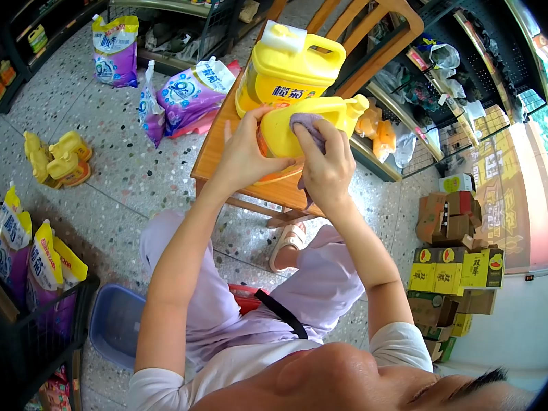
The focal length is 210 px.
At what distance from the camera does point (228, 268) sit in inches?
32.68

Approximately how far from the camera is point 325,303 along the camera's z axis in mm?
490

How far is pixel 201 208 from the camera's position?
0.950ft

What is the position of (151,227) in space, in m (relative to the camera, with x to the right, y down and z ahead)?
(-0.233, 0.040, 0.349)

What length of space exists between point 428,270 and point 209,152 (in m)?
1.551

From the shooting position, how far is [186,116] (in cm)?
71.4

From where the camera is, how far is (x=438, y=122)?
2.902ft

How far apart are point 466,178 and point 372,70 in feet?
5.976

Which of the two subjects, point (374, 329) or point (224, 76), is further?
point (224, 76)

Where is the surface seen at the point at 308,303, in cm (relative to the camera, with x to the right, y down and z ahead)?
(9.0, 25.9, 50.8)

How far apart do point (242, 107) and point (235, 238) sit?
0.560 meters

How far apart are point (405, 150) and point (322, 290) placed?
105.3cm

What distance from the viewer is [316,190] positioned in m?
0.270

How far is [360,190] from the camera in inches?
45.02

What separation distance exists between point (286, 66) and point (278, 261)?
27.69 inches

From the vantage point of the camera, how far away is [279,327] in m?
0.453

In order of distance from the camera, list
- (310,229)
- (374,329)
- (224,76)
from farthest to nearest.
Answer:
(310,229) → (224,76) → (374,329)

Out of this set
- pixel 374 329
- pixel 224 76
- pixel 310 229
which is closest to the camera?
pixel 374 329

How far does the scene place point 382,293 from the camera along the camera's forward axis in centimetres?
31.1

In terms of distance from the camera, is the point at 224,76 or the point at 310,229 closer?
the point at 224,76

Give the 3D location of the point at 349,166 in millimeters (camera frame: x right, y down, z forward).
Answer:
(97, -50, 257)

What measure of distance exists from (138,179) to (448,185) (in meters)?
2.441
